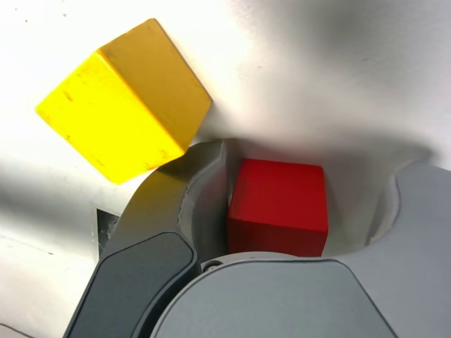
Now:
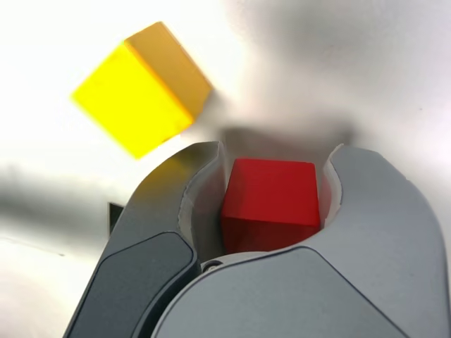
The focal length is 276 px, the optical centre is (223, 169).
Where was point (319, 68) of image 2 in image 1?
[346, 88]
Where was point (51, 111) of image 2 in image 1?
[29, 111]
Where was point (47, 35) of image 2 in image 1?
[18, 25]
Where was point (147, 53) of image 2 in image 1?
[130, 64]
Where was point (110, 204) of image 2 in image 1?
[97, 210]
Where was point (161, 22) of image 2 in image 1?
[154, 19]
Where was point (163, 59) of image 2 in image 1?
[152, 70]
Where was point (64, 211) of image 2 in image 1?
[50, 212]
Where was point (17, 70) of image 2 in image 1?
out of view
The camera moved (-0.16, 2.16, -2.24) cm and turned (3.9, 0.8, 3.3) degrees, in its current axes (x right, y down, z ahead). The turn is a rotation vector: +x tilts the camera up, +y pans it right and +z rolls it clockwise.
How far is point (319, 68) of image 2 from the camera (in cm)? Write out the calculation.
Match in image 1: (346, 88)
Lens distortion: small
With the camera's turn undone = (346, 88) rotated by (-3.9, -0.8, -3.3) degrees = (335, 102)
Disparity in y = 102 − 68 = 34 px
Pixels from centre = 102 − 169 = -67 px
Depth = (focal length × move down − pixels from centre × move ahead) / disparity = (276 × 2.16 − (-67) × (-2.24)) / 34 = (596.16 − 150.08) / 34 = 446.08 / 34 = 13.1 cm
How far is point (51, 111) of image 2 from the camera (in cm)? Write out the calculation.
Match in image 1: (29, 111)
Lens distortion: small
With the camera's turn undone = (29, 111) rotated by (-3.9, -0.8, -3.3) degrees = (23, 141)
Disparity in y = 141 − 111 = 30 px
Pixels from centre = 141 − 169 = -28 px
Depth = (focal length × move down − pixels from centre × move ahead) / disparity = (276 × 2.16 − (-28) × (-2.24)) / 30 = (596.16 − 62.72) / 30 = 533.44 / 30 = 17.8 cm
